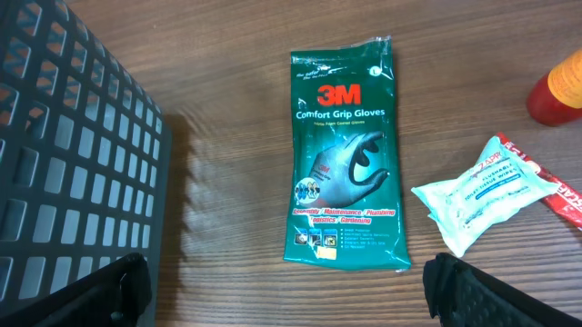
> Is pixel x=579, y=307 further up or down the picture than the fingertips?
down
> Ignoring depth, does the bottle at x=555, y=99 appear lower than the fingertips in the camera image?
no
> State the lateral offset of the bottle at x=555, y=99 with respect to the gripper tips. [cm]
right by 27.8 cm
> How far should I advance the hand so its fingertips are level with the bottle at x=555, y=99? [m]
approximately 0.238 m
